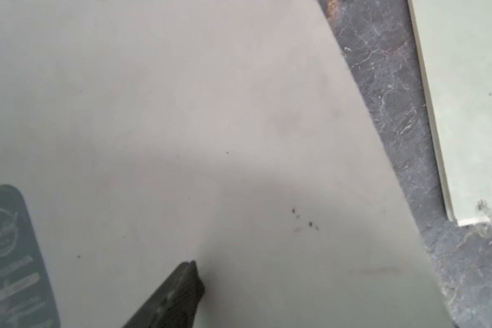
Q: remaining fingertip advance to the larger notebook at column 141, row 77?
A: 4.6 centimetres
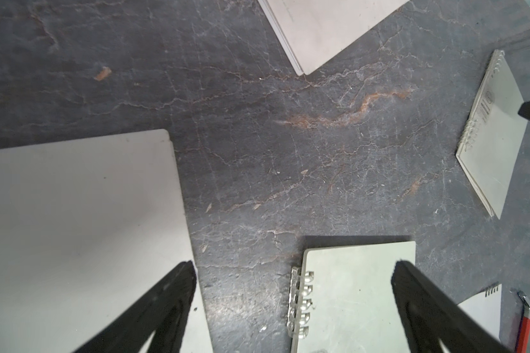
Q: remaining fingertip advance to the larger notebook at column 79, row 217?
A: 2.1 centimetres
